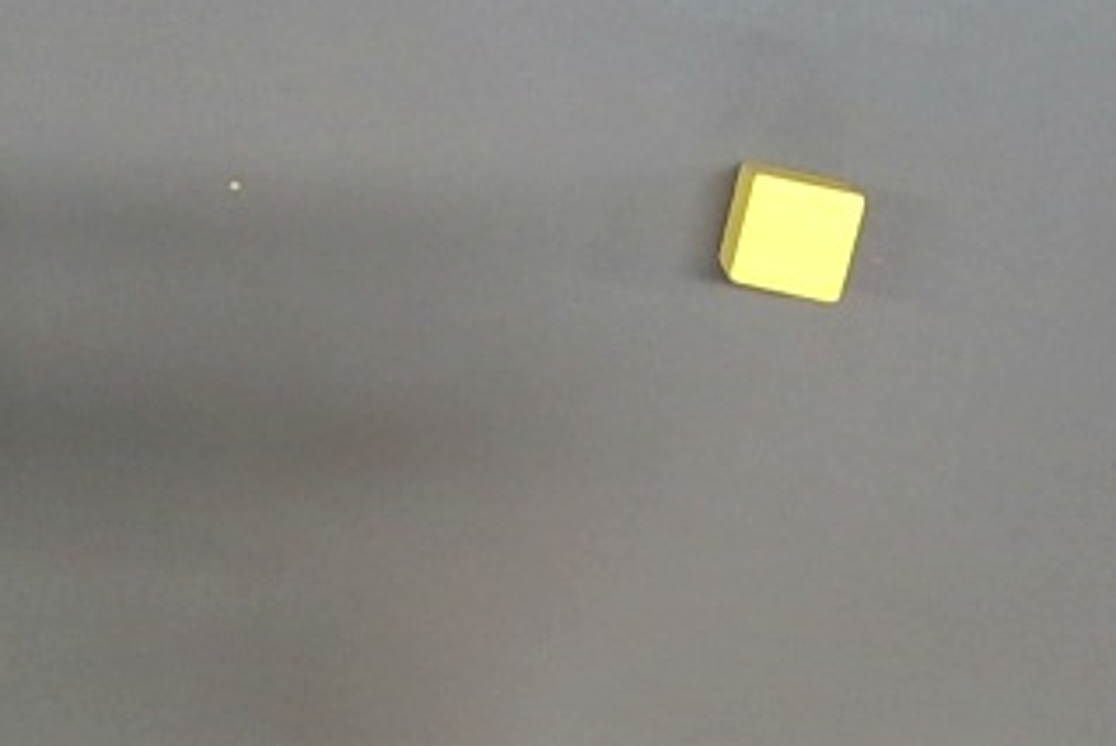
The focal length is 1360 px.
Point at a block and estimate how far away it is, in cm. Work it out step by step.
Pixel: (788, 236)
Edges: (730, 219), (853, 247)
Size in pixels = sqrt((853 - 730)^2 + (247 - 219)^2) = 126 px
Real size ≈ 5.4 cm
Depth = focal length * real size / size in pixels = 1360 * 5.4 / 126 = 58.3 cm
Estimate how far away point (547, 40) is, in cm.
62.3
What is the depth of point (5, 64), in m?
0.631
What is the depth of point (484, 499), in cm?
67.5
